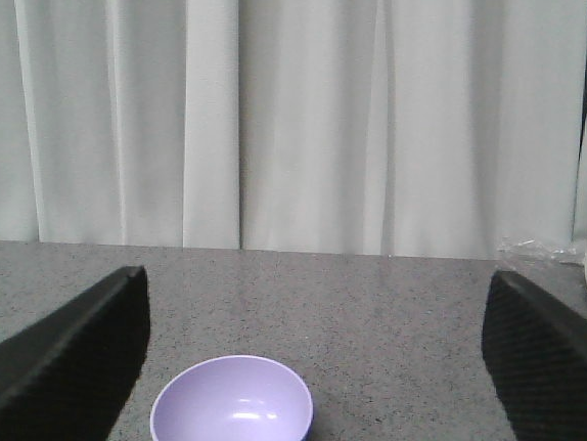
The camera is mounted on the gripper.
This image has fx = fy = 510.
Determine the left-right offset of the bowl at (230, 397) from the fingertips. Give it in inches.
left 3.3 in
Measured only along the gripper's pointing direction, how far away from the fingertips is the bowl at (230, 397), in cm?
27.8 cm
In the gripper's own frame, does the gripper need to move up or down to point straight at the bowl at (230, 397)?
down
